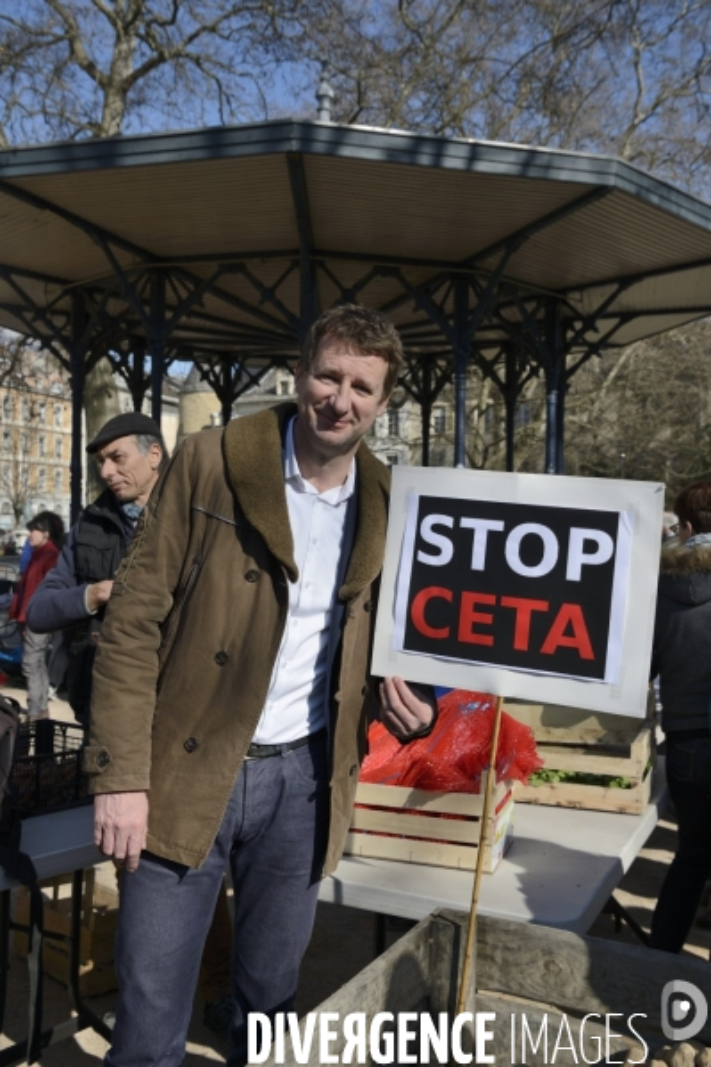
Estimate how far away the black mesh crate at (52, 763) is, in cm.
311.9
